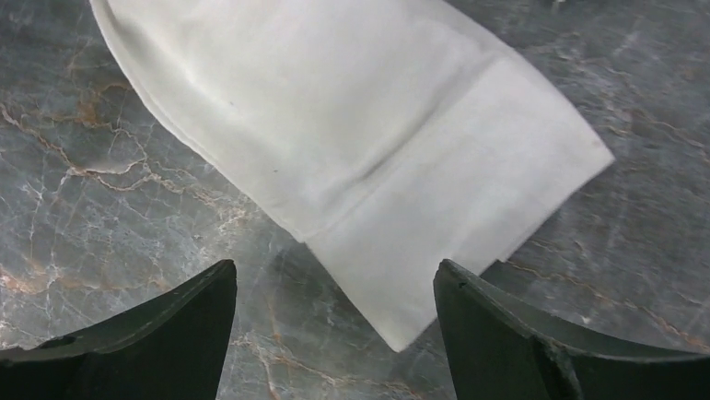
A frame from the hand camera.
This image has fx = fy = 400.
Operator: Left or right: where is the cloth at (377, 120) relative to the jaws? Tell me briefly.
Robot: Going by the photo, right.
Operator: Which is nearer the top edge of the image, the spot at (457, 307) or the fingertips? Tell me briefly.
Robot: The fingertips are closer to the top edge than the spot at (457, 307).
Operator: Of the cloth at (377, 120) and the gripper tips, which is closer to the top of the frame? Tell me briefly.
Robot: The cloth at (377, 120) is closer to the top edge than the gripper tips.
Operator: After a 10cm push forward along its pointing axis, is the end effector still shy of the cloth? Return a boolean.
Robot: false
